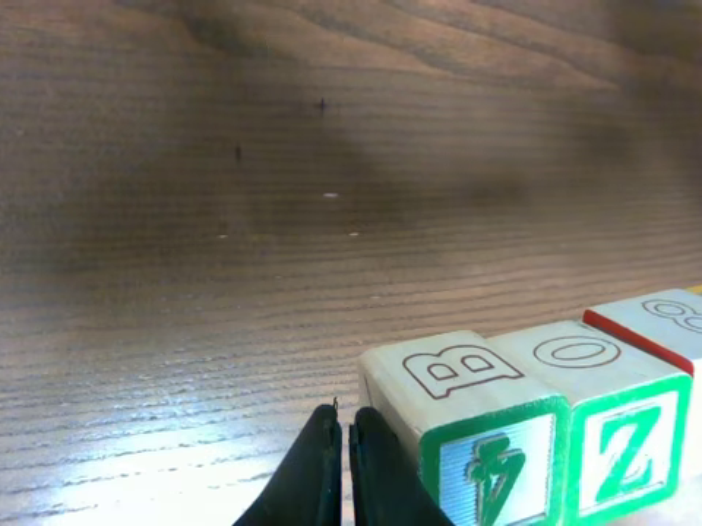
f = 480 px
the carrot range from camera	not in frame
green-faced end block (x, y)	(492, 460)
